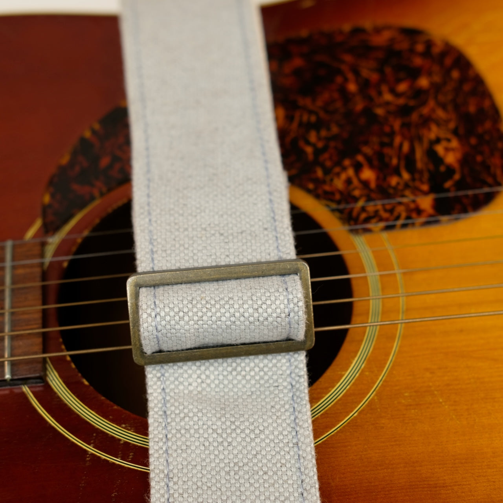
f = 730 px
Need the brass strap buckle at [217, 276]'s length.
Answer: 5.9 cm
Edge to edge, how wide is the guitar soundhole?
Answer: 10.1 cm
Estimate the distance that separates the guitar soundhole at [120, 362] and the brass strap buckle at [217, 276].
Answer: 4.5 cm
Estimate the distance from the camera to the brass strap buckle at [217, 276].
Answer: 23.6 cm
